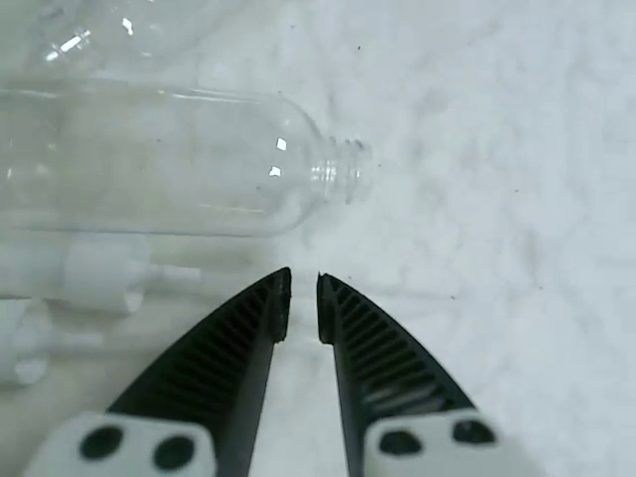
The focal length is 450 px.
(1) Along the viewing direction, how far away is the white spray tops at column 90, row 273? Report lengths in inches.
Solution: 4.8 in
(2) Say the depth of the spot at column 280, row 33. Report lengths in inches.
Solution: 6.4 in
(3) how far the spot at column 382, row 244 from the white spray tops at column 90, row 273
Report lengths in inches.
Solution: 3.6 in
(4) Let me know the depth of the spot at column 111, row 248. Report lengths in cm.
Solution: 12.2 cm
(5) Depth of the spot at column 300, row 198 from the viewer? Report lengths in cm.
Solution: 15.5 cm
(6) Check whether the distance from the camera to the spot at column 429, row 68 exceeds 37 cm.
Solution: No
